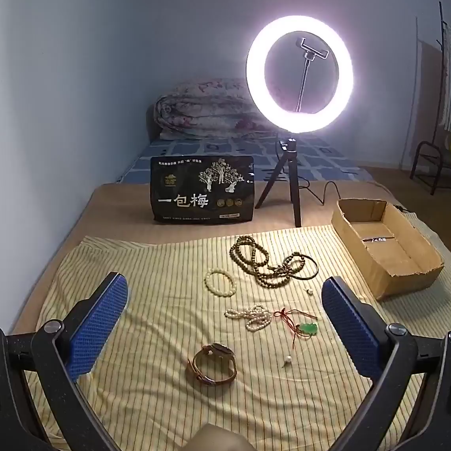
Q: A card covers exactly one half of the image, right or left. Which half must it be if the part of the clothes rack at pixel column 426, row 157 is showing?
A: Left
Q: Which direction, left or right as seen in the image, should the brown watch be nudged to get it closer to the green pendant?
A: Right
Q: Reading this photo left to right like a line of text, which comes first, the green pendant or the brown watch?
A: The brown watch
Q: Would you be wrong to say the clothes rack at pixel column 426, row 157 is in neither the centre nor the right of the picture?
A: Yes
